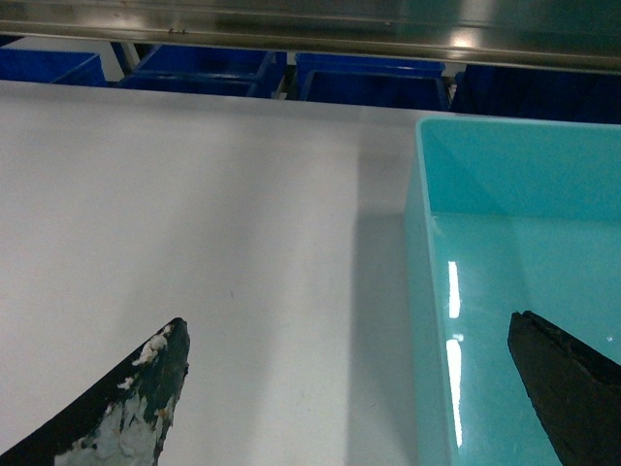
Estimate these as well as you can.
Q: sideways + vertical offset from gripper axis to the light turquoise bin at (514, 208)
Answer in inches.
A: Right 6.5 inches, down 3.1 inches
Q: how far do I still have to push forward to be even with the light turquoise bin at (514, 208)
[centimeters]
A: Around 23.4 centimeters
